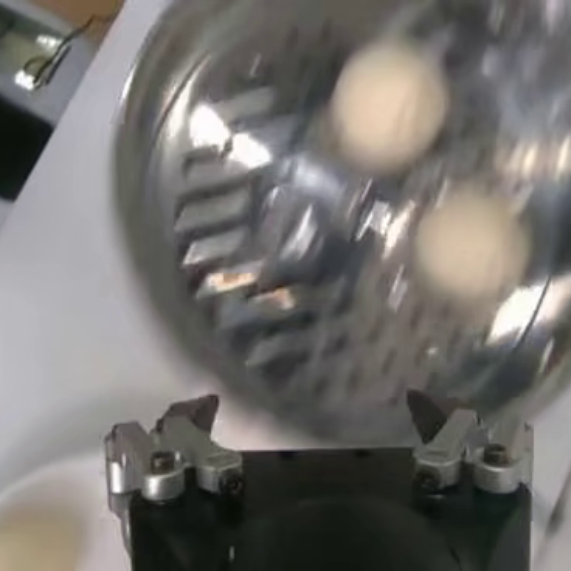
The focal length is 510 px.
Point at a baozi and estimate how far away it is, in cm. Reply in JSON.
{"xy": [388, 98], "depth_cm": 30.8}
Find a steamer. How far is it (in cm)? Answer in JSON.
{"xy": [269, 233], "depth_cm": 33.8}
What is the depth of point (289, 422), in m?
0.316
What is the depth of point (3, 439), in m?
0.453
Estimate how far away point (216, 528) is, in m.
0.129
